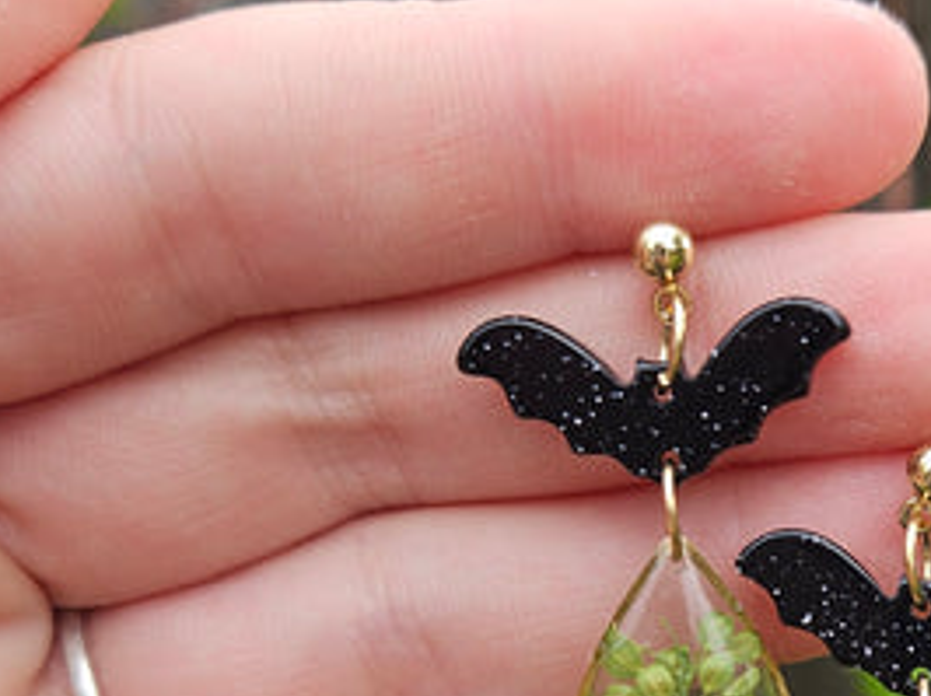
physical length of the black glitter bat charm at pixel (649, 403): 2.7 cm
